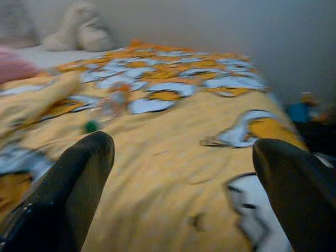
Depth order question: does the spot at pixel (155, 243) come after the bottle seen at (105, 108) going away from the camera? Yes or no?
no

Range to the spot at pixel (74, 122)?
45.4 centimeters

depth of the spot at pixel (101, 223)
30.2 centimeters

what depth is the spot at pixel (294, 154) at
7.8 centimeters

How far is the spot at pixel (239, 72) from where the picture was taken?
83.0 centimeters

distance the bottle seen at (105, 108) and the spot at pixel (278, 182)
45.6 centimeters

